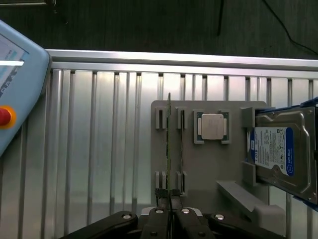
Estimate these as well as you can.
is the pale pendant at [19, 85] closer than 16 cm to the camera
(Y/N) N
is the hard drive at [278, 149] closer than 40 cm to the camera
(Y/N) Y
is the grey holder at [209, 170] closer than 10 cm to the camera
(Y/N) N
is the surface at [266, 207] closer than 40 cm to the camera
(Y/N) Y
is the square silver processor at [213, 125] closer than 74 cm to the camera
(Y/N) Y
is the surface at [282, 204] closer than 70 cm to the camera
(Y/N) Y
